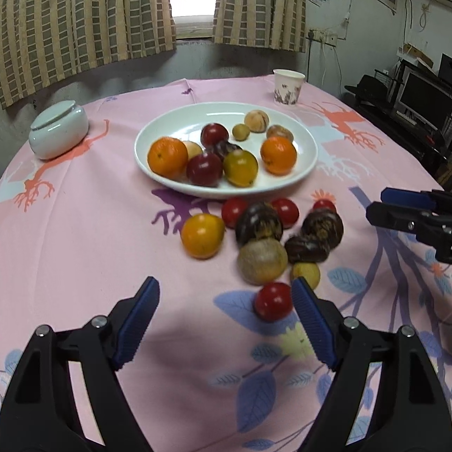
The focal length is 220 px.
> How wide should I open the fingers to get around the yellow tomato located at (202, 234) (m)? A rough figure will do.
0.04 meters.
> Give your best guess for how wide the small olive-coloured fruit located at (262, 261) is. Give it in m. A rough figure will do.
0.04 meters.
> How much distance separates the camera from the red cherry tomato located at (272, 303) (m)? A rough figure will do.
0.15 meters.
> So how far away from us is the yellow tomato located at (202, 234) in this picture (m)? A rough figure will do.
0.18 meters.
